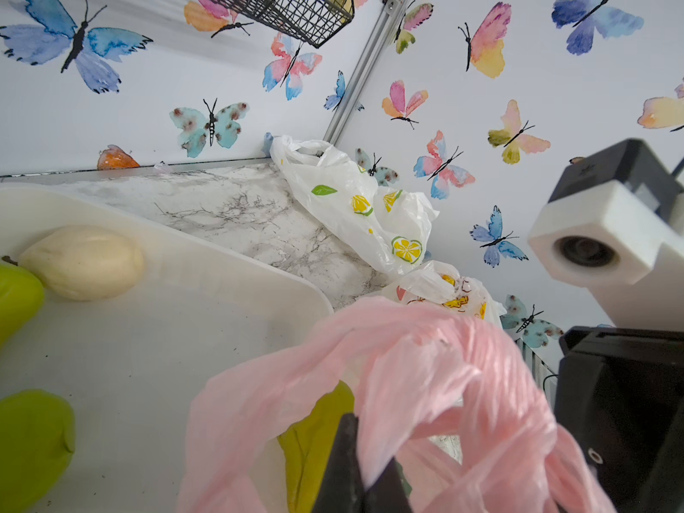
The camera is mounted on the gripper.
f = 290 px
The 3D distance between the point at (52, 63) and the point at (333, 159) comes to 16.6 inches.
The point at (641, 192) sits 3.3 inches from the camera.
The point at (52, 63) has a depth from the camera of 13.4 inches.
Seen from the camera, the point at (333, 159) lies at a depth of 24.7 inches.
